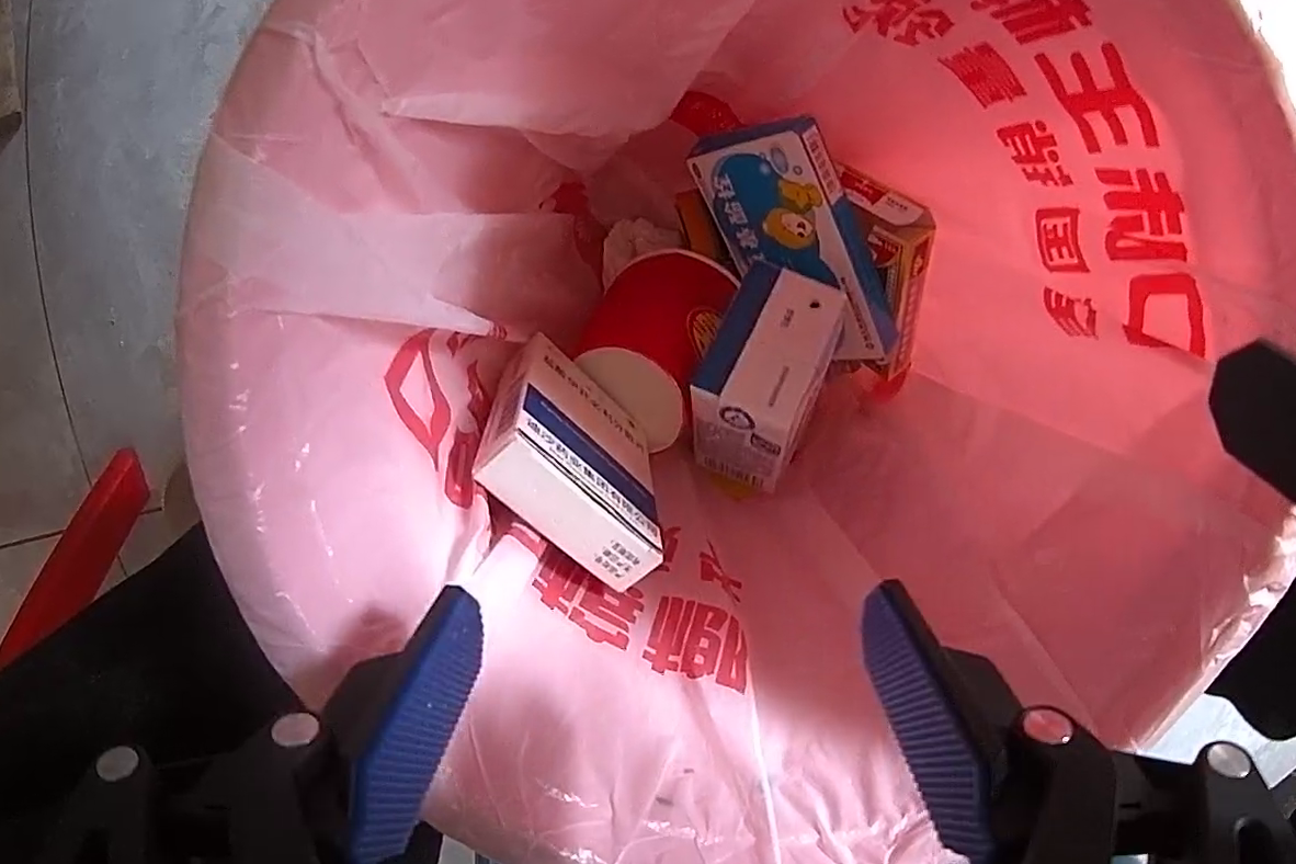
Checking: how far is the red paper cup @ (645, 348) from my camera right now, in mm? 254 mm.
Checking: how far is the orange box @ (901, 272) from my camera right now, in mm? 263 mm.
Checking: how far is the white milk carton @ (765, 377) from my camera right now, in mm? 246 mm.
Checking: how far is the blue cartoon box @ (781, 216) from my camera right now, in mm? 264 mm.
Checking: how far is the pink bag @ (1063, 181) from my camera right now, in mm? 183 mm.
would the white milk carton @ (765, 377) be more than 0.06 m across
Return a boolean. False
